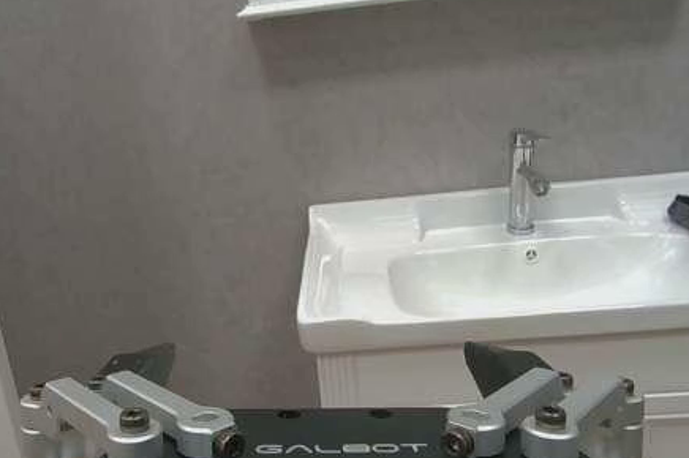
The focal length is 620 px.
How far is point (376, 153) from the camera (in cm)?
120.2
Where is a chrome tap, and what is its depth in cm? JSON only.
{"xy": [530, 183], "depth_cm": 103.8}
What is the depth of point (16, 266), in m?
1.323
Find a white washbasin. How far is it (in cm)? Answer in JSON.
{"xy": [421, 270], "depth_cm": 111.2}
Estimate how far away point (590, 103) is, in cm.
114.8
